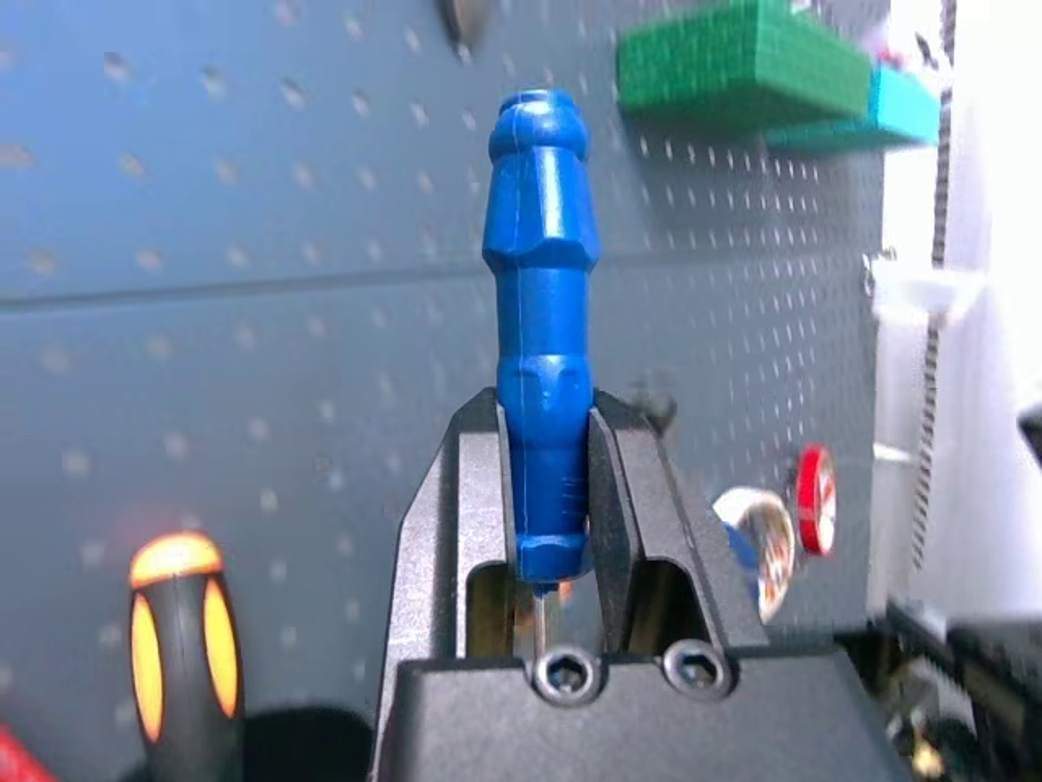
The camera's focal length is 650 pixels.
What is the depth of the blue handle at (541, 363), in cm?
17.9
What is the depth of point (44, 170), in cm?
16.2
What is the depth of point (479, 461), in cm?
14.6
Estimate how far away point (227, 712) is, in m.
0.180
